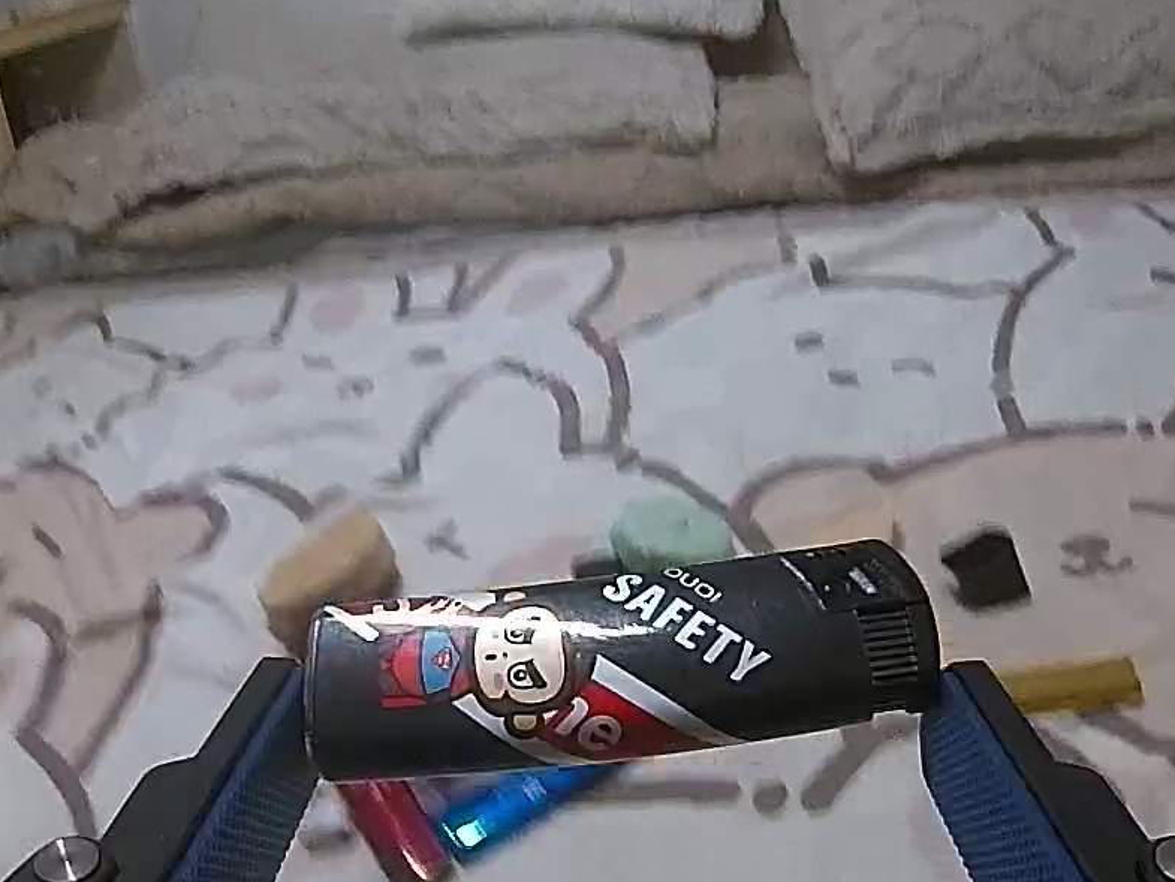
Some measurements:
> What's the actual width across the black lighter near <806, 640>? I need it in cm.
Around 2.3 cm
